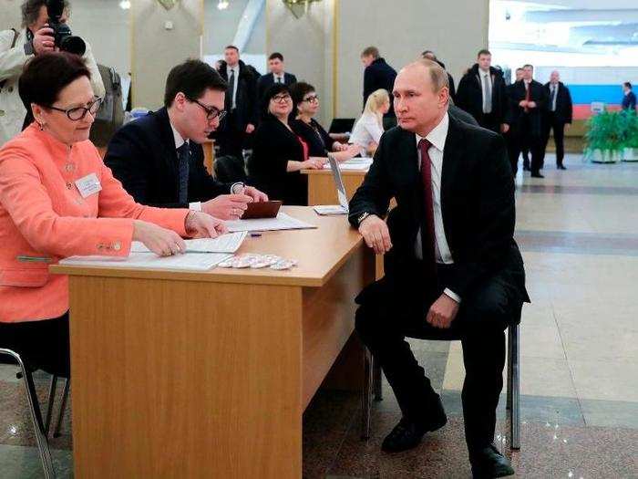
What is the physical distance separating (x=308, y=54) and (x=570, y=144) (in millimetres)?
8352

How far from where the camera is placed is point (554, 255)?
19.4ft

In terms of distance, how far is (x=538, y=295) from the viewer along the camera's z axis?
473cm

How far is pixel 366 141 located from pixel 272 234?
4.36 m

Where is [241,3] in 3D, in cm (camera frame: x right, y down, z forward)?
(-120, -363, 1238)

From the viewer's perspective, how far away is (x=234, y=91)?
399 inches

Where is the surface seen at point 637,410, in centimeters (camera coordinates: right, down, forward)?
(118, 63, 298)

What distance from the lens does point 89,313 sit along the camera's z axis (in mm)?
1980

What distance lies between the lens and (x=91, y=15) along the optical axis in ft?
39.8

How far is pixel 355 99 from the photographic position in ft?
40.7

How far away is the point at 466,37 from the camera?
11.9m

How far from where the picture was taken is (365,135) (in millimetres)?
6750

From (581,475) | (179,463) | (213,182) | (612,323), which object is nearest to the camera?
(179,463)

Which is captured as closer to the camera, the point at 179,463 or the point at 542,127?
the point at 179,463

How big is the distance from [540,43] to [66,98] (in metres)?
22.0

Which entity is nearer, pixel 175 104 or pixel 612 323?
pixel 175 104

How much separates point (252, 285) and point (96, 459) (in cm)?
64

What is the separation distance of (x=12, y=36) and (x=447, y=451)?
9.65ft

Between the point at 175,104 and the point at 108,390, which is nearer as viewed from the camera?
the point at 108,390

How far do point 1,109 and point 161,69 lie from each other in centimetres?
868

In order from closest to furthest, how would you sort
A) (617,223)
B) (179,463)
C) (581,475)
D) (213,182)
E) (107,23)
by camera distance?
(179,463) < (581,475) < (213,182) < (617,223) < (107,23)

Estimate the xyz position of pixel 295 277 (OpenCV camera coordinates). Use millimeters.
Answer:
(-53, 87, 1834)

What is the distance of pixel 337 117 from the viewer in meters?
12.5
